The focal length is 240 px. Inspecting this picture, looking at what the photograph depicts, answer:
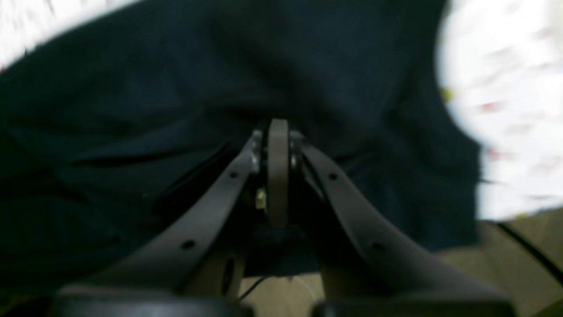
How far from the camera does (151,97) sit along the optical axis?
182mm

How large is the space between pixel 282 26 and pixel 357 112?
0.081 metres

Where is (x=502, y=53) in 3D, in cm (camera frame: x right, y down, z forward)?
(14.3, -6.8, 15.4)

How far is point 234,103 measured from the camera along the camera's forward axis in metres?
0.174

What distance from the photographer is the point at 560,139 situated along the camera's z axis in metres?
0.159

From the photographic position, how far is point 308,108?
16.6 centimetres

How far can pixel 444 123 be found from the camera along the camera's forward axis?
16.7 cm

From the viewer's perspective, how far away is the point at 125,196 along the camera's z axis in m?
0.199

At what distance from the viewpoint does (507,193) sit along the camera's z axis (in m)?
0.171

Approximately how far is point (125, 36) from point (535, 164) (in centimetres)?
31.1

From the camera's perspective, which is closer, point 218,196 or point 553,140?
point 218,196

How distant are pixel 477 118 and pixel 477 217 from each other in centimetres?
7.1

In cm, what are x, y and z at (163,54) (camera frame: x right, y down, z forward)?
(-8.7, -7.7, 17.7)

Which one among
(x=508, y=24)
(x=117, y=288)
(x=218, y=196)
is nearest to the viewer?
(x=117, y=288)

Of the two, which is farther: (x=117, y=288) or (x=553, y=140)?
(x=553, y=140)

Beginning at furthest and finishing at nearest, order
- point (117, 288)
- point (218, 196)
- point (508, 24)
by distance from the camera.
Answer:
point (508, 24)
point (218, 196)
point (117, 288)

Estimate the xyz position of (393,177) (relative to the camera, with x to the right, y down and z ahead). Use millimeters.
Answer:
(77, 13, 166)

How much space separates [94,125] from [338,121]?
19.1 cm

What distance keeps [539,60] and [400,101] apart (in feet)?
0.285

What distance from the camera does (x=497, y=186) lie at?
171 millimetres

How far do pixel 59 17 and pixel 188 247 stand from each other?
25.5cm

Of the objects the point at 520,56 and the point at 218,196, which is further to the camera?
the point at 520,56

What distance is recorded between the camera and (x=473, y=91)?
0.161 meters
